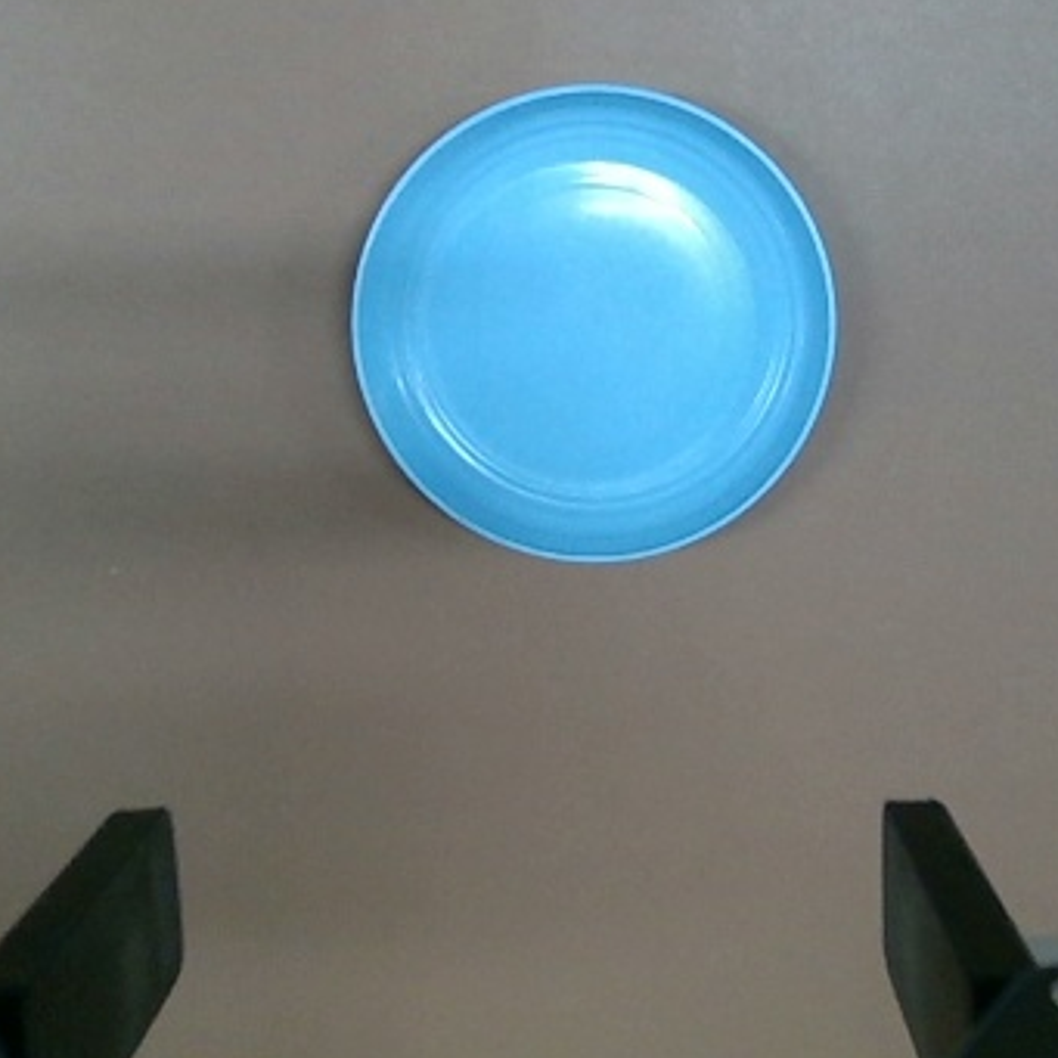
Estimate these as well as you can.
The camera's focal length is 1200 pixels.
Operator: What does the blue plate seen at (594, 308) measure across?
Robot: 7.7in.
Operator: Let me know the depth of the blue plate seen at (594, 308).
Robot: 19.9in.
